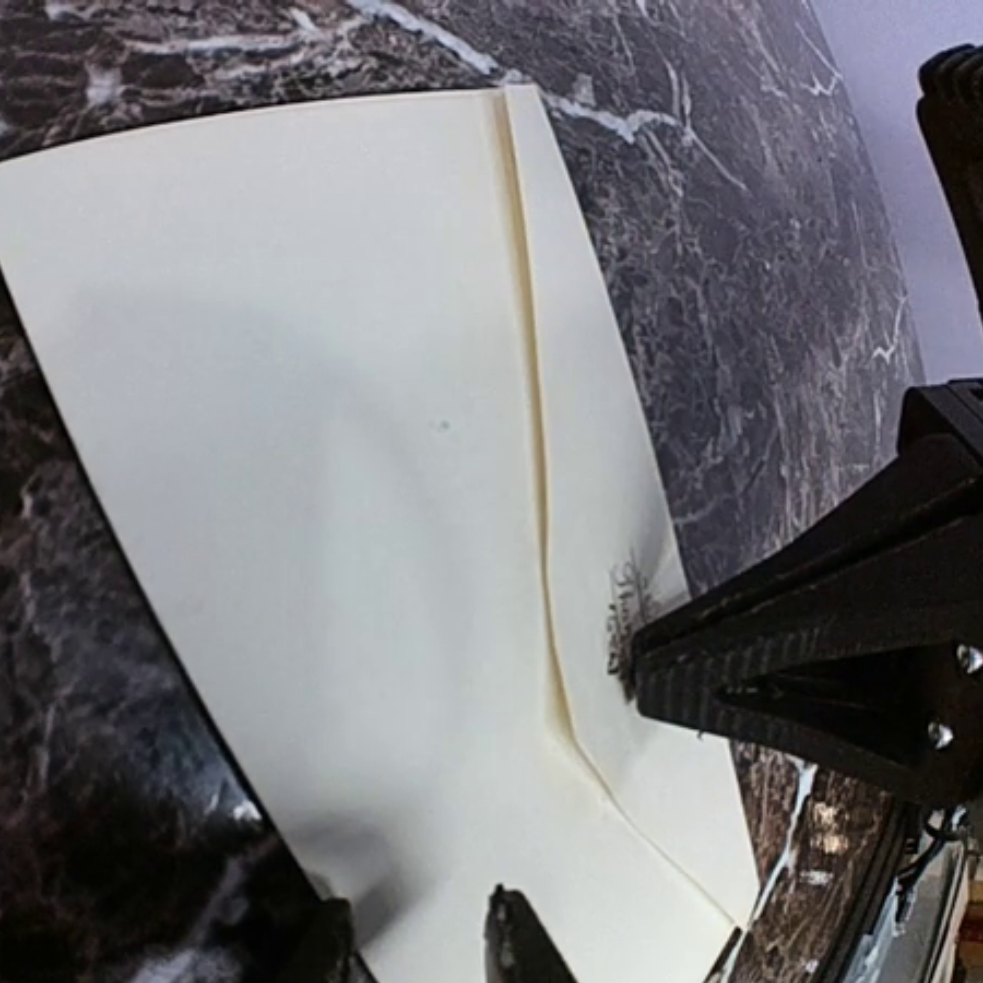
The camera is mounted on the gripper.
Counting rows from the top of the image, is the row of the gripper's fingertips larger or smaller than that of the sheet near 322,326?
larger
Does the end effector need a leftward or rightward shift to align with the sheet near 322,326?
left
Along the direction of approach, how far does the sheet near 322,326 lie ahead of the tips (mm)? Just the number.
39
